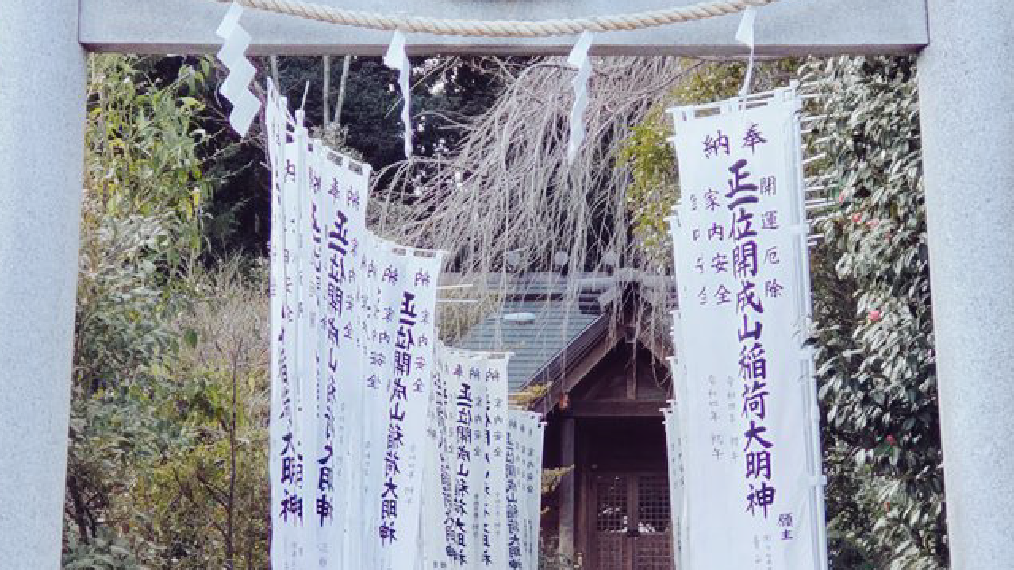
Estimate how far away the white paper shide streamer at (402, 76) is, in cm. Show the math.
Edge pixels: (392, 33), (412, 154)
Actual size ~ 32.6 cm
Apparent size = sqrt((412 - 392)**2 + (154 - 33)**2) = 123 px
Focal length ~ 1530 px
Distance from the camera = focal length * actual size / apparent size = 1530 * 32.6 / 123 = 405.5 cm
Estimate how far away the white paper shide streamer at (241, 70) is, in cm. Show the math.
Edge pixels: (227, 9), (247, 134)
Actual size ~ 34.1 cm
Apparent size = sqrt((247 - 227)**2 + (134 - 9)**2) = 127 px
Distance from the camera = focal length * actual size / apparent size = 1530 * 34.1 / 127 = 410.8 cm
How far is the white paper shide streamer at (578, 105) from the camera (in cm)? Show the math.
Edge pixels: (579, 34), (579, 155)
Actual size ~ 32.0 cm
Apparent size = 155 - 34 = 121 px
Distance from the camera = focal length * actual size / apparent size = 1530 * 32.0 / 121 = 404.6 cm
